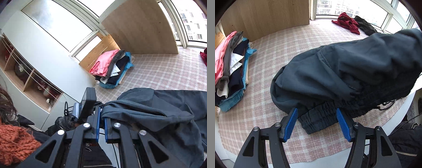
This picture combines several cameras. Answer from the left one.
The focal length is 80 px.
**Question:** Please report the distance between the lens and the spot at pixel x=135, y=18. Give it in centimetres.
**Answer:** 35.9

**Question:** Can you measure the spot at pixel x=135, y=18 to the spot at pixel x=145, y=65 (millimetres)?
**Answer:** 311

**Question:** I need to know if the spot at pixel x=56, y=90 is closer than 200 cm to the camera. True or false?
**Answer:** true

